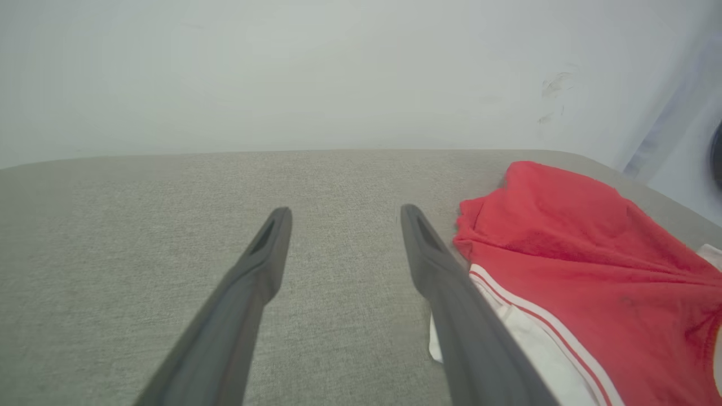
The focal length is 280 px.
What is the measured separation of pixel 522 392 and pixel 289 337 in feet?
0.545

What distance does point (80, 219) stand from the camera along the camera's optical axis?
10.00 inches

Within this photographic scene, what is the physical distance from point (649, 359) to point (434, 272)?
0.220m

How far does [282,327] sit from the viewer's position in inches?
7.41

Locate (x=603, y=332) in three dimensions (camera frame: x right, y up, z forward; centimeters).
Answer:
(17.4, -9.7, 18.8)

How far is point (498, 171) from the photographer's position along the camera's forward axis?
1.428ft

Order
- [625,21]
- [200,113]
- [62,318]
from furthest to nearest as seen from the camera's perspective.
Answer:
[625,21] → [200,113] → [62,318]

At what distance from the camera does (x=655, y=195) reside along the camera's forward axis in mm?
461

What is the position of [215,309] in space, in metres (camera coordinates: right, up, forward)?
(-0.033, -0.026, 0.063)

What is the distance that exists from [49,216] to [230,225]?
18.0 centimetres

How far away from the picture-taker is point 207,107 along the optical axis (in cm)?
53.2

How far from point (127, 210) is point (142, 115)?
1.133 ft

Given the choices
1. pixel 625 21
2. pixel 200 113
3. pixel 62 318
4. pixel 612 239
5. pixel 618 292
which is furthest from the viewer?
pixel 625 21

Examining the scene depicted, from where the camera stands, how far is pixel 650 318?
0.643 feet

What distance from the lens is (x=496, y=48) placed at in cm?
61.4

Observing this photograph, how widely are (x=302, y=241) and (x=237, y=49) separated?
0.424 m

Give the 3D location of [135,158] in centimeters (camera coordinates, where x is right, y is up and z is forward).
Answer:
(-31.2, 5.4, 37.7)

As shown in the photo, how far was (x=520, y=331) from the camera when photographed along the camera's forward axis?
19.0 cm

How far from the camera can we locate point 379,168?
402 millimetres

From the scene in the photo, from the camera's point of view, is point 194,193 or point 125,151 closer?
point 194,193

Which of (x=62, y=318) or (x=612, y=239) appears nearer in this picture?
(x=62, y=318)

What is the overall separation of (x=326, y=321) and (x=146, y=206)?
225 millimetres

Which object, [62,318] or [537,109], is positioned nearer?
[62,318]
